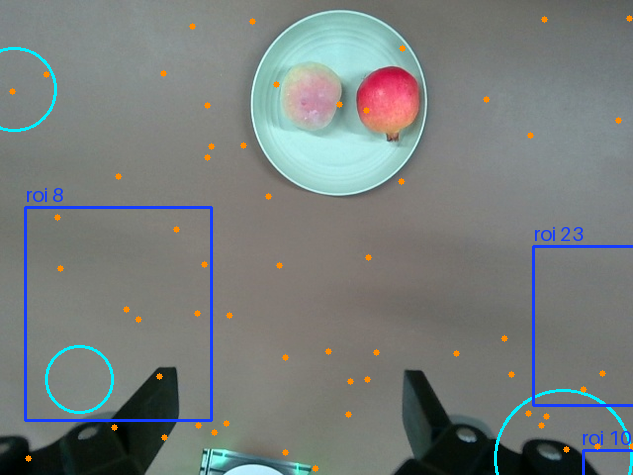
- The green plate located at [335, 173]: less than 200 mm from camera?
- No
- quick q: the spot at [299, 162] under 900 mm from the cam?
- Yes
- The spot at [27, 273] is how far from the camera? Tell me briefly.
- Somewhere near 579 mm.
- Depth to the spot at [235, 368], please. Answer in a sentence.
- That's 621 mm.
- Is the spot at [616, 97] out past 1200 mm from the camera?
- No
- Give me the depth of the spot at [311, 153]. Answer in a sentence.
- I'd estimate 522 mm.
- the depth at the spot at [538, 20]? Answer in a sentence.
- I'd say 481 mm.
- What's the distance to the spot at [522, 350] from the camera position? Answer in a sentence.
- It's roughly 606 mm from the lens.
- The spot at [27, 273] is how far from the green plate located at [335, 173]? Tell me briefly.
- About 493 mm apart.
